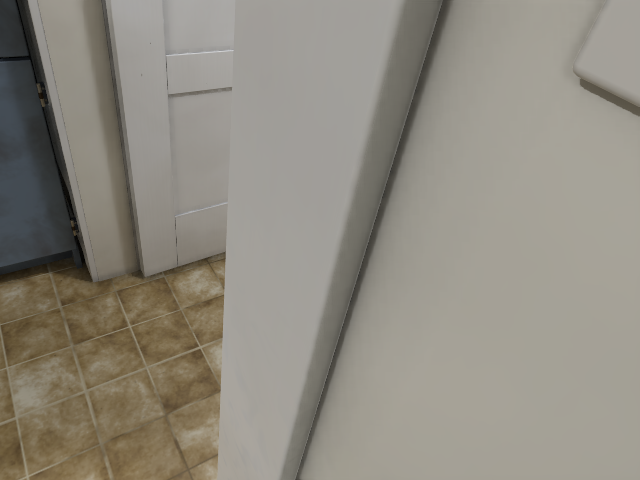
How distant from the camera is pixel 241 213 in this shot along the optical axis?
0.254 m

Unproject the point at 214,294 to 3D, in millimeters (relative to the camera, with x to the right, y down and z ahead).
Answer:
(-342, 177, 1512)

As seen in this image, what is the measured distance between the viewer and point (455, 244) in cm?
15.2

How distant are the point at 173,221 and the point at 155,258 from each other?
14.7 cm

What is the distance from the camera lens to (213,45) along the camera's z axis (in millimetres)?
1155

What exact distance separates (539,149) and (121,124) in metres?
1.241

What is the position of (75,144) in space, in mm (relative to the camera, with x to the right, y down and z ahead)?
(-608, -238, 1160)

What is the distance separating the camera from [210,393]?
1.256 m

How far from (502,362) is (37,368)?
1381 mm

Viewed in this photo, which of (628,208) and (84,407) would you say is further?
(84,407)

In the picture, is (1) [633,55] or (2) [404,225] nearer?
(1) [633,55]

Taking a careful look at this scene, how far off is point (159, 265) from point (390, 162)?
1.455 m

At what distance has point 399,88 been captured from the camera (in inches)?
5.61

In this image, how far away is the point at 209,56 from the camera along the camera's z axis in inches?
45.69

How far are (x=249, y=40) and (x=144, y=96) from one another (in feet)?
3.438

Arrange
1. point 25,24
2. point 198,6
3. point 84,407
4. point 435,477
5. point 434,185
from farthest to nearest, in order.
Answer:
point 25,24
point 84,407
point 198,6
point 435,477
point 434,185

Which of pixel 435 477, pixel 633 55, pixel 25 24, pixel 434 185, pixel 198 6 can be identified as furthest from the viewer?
pixel 25 24

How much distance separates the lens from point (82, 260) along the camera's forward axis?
1530 millimetres

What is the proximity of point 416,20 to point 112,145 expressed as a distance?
1238 mm

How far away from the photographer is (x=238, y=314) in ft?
1.000

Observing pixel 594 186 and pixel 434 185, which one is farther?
pixel 434 185

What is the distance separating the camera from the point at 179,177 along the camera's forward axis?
1345mm

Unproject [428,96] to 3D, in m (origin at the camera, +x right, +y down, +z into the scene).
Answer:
(0.034, -0.045, 0.145)
